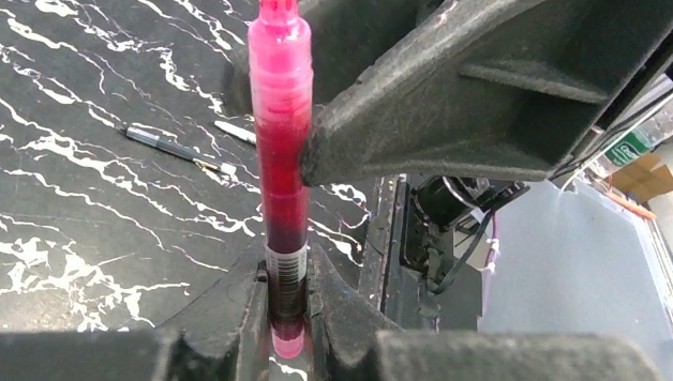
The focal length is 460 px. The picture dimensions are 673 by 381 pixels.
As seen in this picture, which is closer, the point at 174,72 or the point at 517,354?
the point at 517,354

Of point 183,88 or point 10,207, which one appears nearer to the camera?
point 10,207

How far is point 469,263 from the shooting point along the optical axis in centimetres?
58.3

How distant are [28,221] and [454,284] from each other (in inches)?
17.20

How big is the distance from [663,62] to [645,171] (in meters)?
2.831

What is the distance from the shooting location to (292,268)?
10.6 cm

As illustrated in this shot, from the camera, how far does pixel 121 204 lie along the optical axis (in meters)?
0.383

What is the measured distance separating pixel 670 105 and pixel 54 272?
85.9 cm

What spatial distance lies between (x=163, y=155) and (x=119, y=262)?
121mm

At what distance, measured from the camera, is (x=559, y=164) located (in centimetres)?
12.2

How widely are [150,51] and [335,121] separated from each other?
1.628ft

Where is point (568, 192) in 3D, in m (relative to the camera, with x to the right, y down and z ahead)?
(0.401, 0.003, 0.840)

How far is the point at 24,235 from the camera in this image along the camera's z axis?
32.6 cm

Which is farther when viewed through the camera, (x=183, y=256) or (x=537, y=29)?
(x=183, y=256)

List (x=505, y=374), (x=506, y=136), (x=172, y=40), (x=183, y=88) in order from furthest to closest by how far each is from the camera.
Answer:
1. (x=172, y=40)
2. (x=183, y=88)
3. (x=506, y=136)
4. (x=505, y=374)

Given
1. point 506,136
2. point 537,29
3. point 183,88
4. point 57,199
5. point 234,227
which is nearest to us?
point 537,29

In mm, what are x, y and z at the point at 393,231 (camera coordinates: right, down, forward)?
(64, 47, 540)

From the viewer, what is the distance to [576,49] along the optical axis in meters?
0.108

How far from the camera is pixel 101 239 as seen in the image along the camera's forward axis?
1.170 feet

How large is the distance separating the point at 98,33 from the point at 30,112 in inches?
5.39

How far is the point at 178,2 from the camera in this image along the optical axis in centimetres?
57.8

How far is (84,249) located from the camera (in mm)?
345

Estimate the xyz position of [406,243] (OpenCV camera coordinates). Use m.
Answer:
(0.078, 0.060, 0.533)
